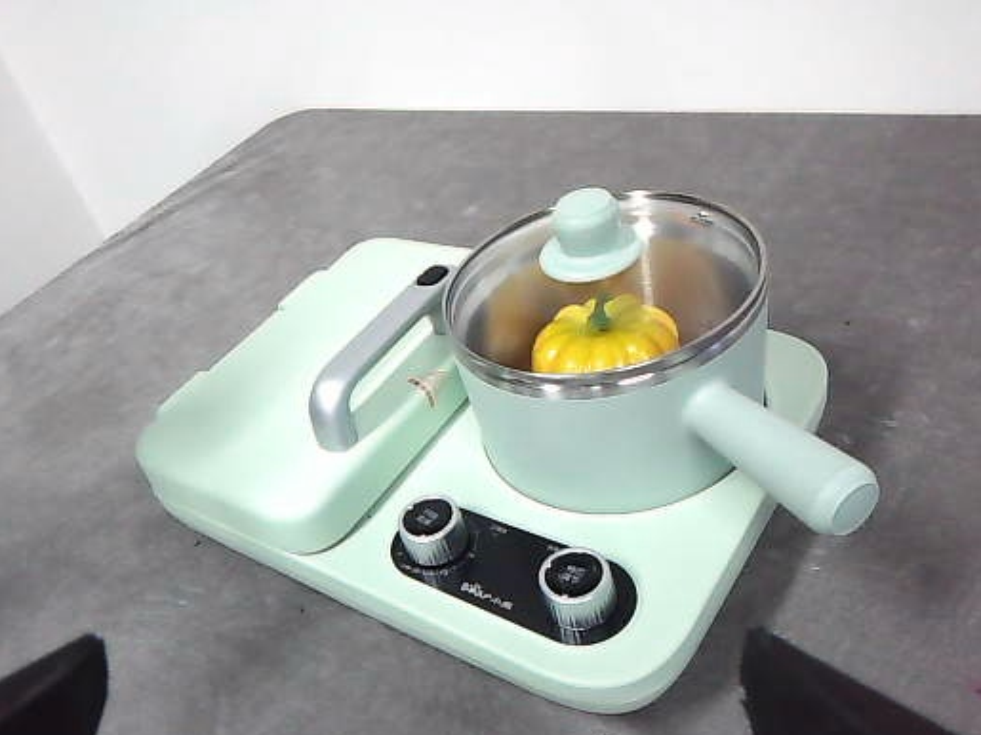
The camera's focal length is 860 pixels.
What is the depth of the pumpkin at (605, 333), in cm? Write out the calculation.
Physical span ≈ 7.5 cm
Endpoints: (532, 346), (675, 322)
Span in pixels = √((675 − 532)² + (346 − 322)²) = 145 px
Depth = focal length × physical span / span in pixels = 860 × 7.5 / 145 = 44.5 cm
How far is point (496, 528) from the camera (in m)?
0.441
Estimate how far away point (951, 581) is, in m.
0.415
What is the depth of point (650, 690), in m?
0.372
